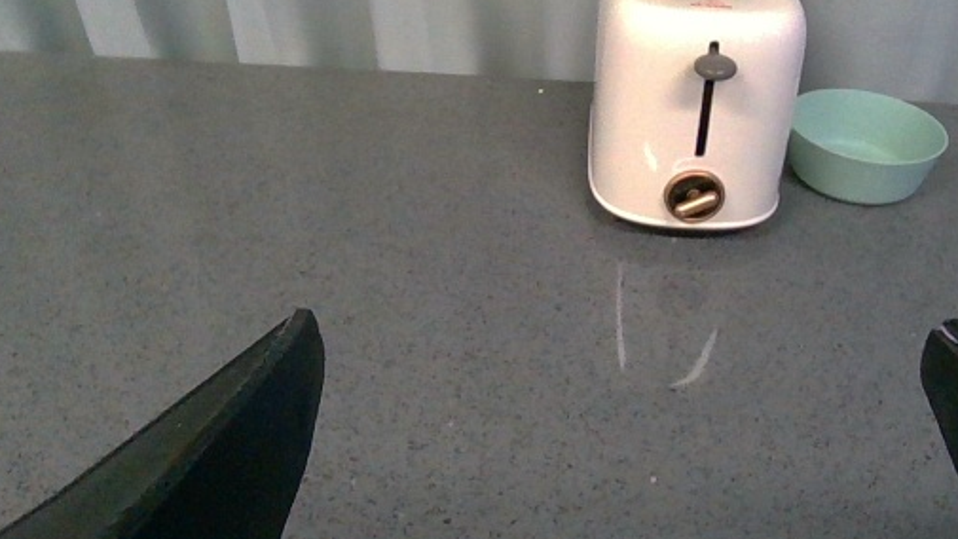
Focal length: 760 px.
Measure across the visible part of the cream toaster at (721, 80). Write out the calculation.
Real span ≈ 12.8 cm
Edge pixels: (596, 71), (798, 86)
Apparent span = √((798 - 596)² + (86 - 71)²) = 203 px
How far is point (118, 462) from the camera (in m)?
0.070
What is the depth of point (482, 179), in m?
0.594
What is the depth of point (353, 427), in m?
0.383
